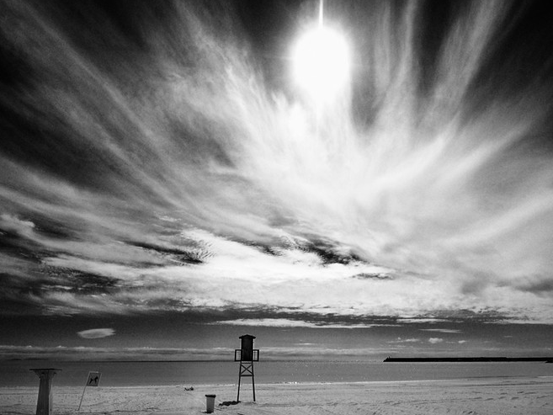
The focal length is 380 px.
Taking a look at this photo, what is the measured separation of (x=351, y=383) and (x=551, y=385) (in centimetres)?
2304

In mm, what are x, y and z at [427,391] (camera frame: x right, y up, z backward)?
(13303, -16233, -33118)

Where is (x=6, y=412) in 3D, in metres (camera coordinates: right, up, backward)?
(-8.68, -6.69, -13.13)

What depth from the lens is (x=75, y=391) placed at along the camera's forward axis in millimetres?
39932

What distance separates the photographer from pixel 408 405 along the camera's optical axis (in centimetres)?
2047

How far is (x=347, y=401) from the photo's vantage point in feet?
76.1

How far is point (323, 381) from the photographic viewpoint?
5947 cm

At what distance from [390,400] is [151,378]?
62.8 m

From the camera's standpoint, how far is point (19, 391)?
41.4 metres

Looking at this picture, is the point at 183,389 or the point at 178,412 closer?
the point at 178,412

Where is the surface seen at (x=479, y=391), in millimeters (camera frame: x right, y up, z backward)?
(16942, -15392, -31115)

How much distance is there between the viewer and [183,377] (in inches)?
3037

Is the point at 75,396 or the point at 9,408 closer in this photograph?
the point at 9,408

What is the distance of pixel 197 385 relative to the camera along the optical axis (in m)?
50.1

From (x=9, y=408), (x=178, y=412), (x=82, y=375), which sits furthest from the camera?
(x=82, y=375)

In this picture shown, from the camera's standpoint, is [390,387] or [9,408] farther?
[390,387]

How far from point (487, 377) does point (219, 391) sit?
146 feet

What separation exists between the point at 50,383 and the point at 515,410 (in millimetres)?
18700

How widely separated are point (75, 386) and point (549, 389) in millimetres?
51427

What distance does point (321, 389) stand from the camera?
37165mm

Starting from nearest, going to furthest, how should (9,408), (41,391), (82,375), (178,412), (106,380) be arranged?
1. (41,391)
2. (178,412)
3. (9,408)
4. (106,380)
5. (82,375)

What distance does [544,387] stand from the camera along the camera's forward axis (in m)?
34.0

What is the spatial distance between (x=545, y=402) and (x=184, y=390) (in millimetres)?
33215
